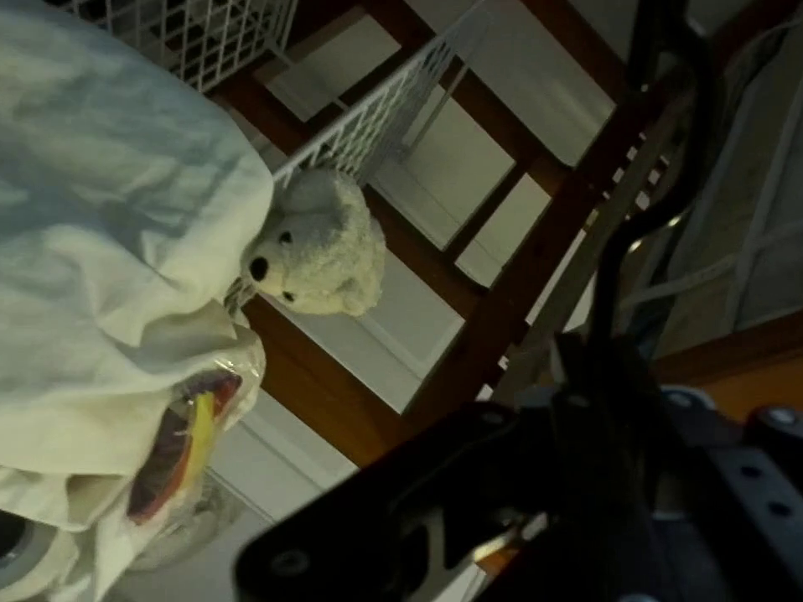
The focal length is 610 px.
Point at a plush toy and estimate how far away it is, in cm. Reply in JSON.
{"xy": [315, 255], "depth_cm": 39.1}
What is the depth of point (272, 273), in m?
0.388
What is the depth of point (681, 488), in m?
0.107
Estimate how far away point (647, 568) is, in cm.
7.3
